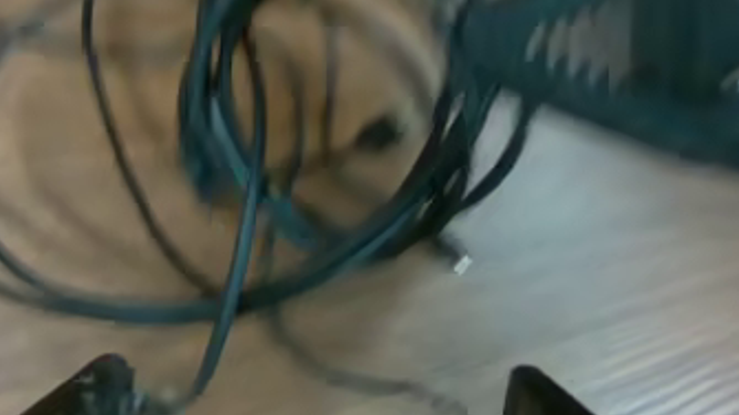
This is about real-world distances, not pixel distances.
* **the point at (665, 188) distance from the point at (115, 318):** 28.9cm
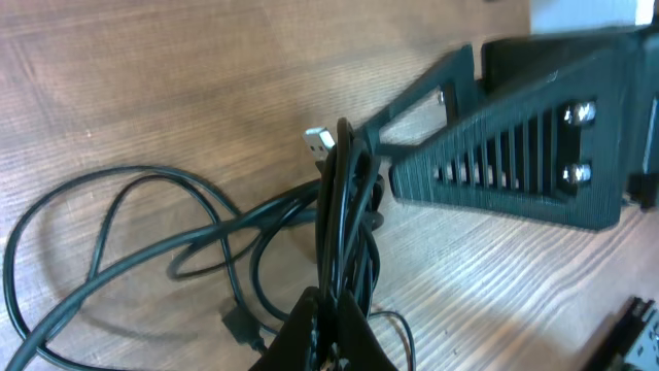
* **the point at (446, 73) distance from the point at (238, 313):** 18.2cm
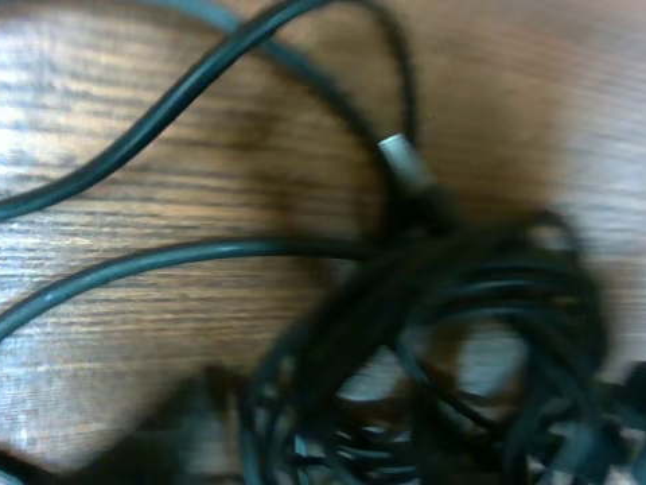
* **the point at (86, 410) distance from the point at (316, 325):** 5.3cm
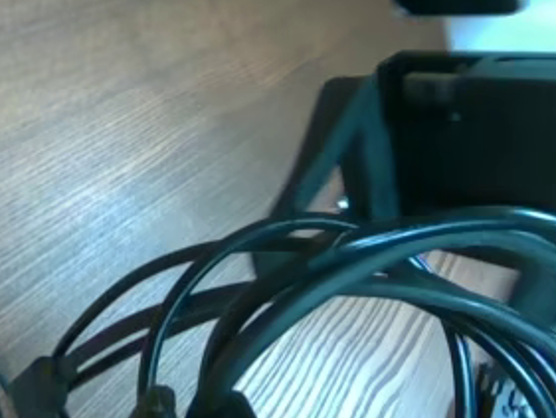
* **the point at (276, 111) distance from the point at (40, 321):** 28.2cm
